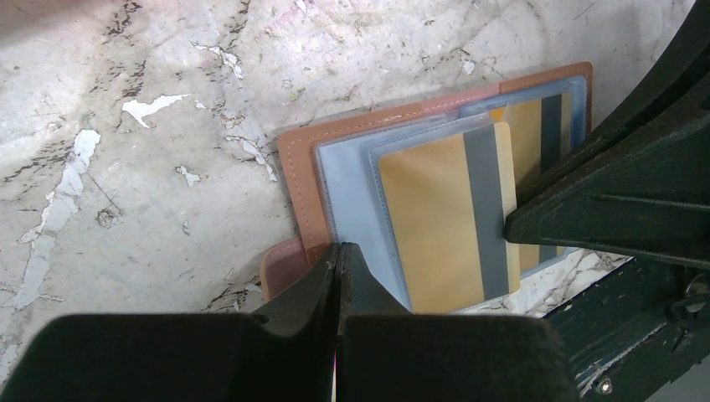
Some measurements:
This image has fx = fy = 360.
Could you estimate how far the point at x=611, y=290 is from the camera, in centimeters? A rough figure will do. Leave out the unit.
24
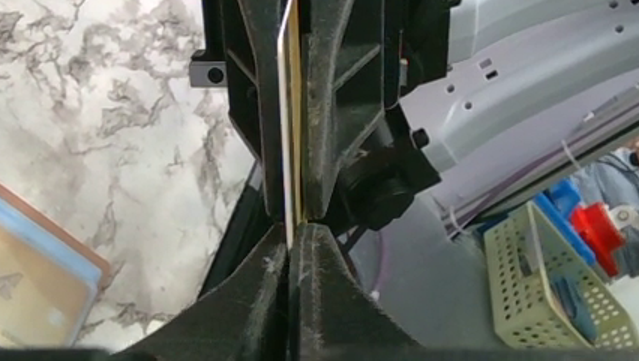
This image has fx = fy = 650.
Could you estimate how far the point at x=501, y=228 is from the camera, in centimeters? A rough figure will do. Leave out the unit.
91
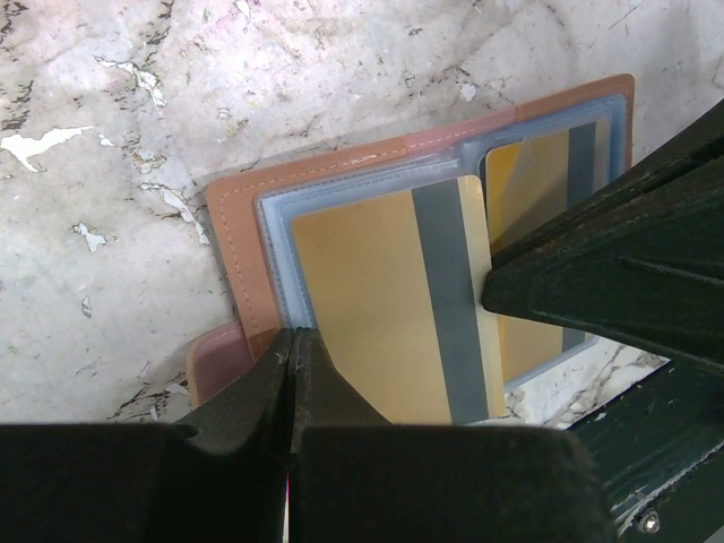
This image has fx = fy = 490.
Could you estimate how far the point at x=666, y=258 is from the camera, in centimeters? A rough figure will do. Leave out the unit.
13
